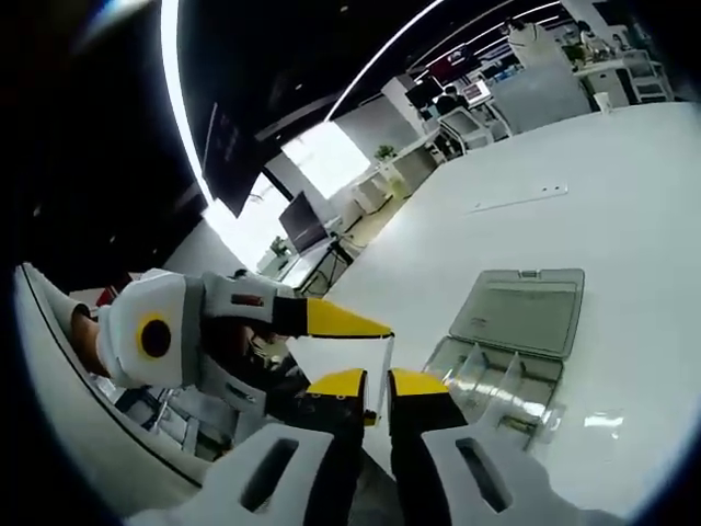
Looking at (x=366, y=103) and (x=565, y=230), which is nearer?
(x=565, y=230)

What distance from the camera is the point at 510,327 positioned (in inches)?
9.36

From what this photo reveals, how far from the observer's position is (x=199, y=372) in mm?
118

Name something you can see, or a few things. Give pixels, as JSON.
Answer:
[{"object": "thin clear divider", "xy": [390, 353]}]

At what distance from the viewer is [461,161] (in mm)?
1007

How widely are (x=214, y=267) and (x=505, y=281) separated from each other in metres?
4.436

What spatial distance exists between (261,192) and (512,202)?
4.333 metres

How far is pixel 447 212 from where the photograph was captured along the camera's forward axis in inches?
26.70

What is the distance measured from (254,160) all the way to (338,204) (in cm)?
429.4

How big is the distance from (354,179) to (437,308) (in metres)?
5.016

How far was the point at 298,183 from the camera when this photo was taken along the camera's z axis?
14.574 ft

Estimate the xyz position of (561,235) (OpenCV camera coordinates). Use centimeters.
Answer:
(32.9, -5.3, 29.0)

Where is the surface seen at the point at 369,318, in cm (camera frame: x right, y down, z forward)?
(0.3, 12.2, 53.3)

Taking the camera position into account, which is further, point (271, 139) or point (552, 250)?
point (271, 139)

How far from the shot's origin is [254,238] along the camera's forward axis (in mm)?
3882

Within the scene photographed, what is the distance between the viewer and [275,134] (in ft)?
12.455

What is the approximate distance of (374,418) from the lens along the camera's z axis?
4.60 inches

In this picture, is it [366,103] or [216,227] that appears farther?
[366,103]
